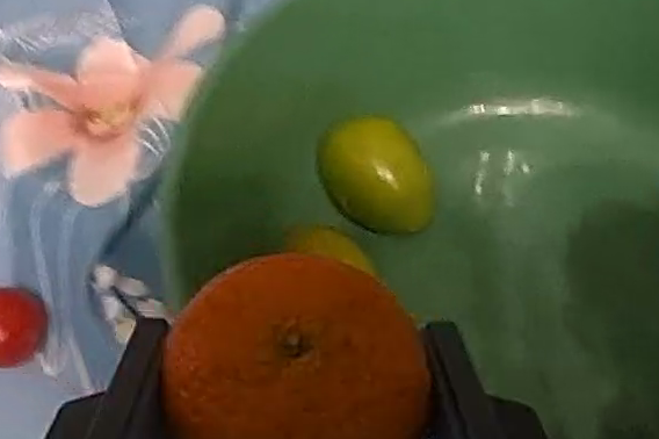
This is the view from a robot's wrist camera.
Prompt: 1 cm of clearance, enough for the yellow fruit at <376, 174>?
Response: no

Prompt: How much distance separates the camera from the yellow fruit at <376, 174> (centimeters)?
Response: 23.1

